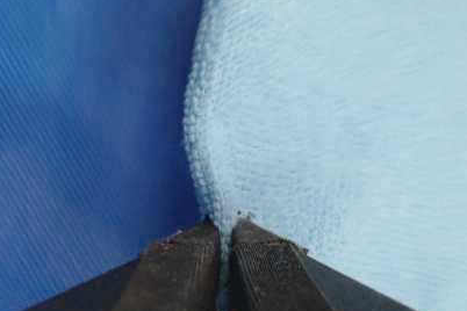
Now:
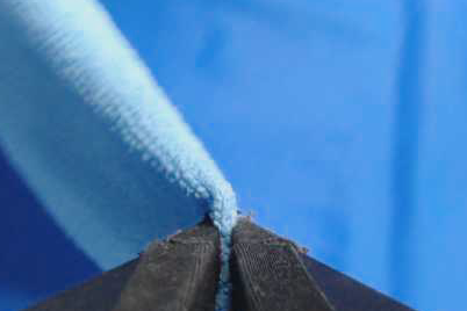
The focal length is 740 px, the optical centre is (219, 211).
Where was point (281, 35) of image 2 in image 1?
out of view
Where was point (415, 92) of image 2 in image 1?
out of view
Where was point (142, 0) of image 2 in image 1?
out of view
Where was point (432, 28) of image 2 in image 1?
out of view
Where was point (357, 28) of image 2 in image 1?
out of view
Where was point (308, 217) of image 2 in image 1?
out of view
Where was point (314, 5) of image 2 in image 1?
out of view
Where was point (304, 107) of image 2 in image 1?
out of view
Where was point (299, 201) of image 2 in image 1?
out of view
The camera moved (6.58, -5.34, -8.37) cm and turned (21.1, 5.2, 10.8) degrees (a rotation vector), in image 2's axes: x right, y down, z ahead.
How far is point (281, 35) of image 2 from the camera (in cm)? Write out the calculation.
Match in image 1: out of view, so can't triangulate
Estimated depth ≈ 35.3 cm
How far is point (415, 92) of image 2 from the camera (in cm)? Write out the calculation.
Match in image 1: out of view, so can't triangulate
Estimated depth ≈ 36.1 cm
